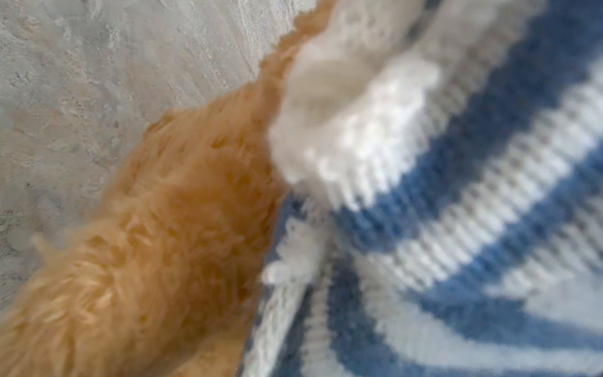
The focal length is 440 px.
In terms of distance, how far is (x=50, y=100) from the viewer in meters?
0.245

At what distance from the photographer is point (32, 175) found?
0.222m

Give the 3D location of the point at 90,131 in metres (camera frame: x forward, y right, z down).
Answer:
(0.260, -0.136, -0.034)

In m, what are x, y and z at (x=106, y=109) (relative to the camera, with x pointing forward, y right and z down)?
(0.276, -0.133, -0.050)

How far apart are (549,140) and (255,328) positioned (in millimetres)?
57

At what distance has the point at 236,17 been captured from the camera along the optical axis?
1.448 feet

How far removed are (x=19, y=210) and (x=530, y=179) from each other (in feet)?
0.772

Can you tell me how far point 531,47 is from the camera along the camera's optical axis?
5.2cm

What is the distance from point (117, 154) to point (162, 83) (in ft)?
0.258

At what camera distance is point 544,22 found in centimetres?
5.1

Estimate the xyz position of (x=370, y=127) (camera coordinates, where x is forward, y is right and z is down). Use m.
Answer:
(0.055, 0.008, -0.007)

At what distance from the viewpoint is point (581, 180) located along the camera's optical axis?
57 millimetres

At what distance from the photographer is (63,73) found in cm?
25.8

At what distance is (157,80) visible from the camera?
322mm

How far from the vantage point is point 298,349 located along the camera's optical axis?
0.297 feet
